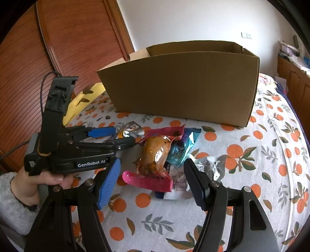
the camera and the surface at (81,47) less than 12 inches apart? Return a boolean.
False
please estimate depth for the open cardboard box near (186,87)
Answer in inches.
6.6 inches
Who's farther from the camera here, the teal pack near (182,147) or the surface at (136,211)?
The teal pack near (182,147)
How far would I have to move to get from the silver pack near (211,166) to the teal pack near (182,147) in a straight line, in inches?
1.9 inches
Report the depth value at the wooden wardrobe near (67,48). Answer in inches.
20.9 inches
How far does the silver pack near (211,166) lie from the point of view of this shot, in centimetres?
12.1 centimetres
